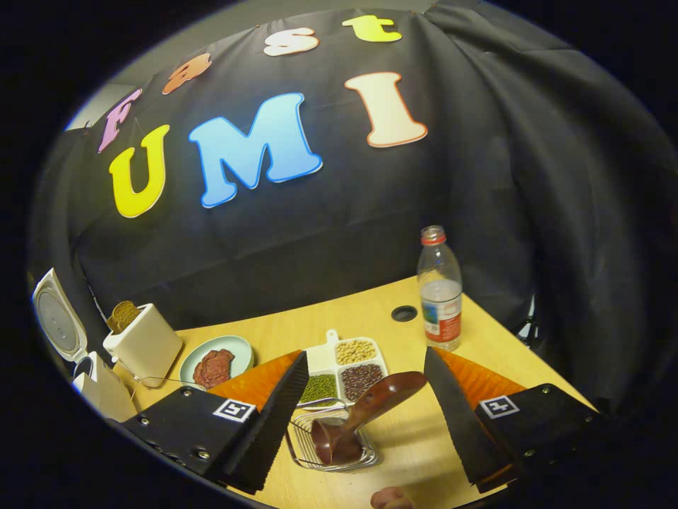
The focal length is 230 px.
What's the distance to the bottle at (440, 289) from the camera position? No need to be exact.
0.26 metres.

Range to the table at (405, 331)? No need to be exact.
0.37 metres.

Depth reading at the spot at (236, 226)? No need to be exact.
0.55 metres.

